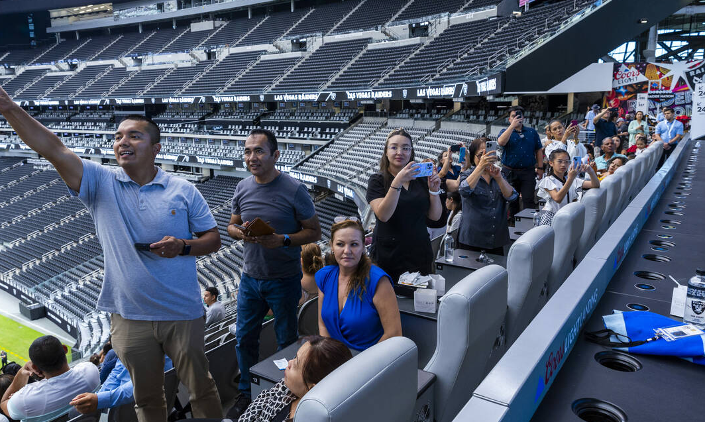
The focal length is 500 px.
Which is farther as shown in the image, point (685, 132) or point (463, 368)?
point (685, 132)

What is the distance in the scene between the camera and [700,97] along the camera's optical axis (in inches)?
470

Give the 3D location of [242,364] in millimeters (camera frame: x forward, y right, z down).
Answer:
(3410, -766, 1066)

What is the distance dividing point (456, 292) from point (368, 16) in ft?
103

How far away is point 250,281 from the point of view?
3.33 m

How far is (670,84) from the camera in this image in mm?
17372

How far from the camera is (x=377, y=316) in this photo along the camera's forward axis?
105 inches

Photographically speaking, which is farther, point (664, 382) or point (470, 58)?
point (470, 58)

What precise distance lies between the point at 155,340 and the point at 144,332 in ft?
0.26

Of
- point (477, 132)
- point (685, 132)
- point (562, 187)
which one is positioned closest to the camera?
point (562, 187)

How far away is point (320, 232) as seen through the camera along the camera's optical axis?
142 inches

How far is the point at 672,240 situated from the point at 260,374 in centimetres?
307

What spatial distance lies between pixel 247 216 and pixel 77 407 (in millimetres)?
1495

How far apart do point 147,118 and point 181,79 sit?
34.1 m

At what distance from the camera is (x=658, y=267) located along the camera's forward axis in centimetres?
304

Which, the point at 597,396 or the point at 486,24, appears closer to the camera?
the point at 597,396

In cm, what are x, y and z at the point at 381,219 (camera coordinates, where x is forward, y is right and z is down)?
(341, 20, 6)

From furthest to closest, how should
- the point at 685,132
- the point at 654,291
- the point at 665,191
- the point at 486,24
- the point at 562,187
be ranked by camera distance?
the point at 486,24 > the point at 685,132 > the point at 665,191 > the point at 562,187 > the point at 654,291

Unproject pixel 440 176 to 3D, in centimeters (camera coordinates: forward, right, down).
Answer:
(536, 95, -37)

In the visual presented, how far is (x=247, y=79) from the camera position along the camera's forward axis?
99.0 feet

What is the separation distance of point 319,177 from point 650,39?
47.4 feet

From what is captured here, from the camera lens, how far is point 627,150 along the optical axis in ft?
34.8

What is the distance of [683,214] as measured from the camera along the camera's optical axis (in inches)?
177
